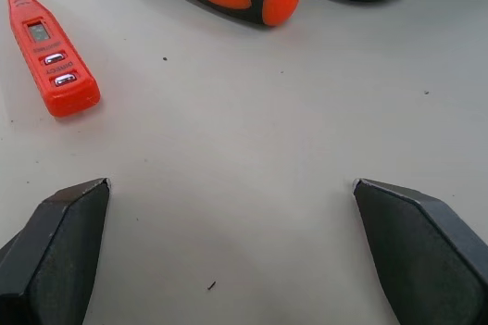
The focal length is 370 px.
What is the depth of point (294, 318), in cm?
8.7
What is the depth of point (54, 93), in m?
0.117
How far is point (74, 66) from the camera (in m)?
0.125
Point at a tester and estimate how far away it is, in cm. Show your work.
Pixel: (49, 48)
Edge pixels: (22, 55), (65, 33)
Size in pixels = sqrt((65 - 22)**2 + (55 - 33)**2) = 48 px
Physical size ~ 1.8 cm
Distance from the camera = focal length * physical size / size in pixels = 370 * 1.8 / 48 = 13.9 cm
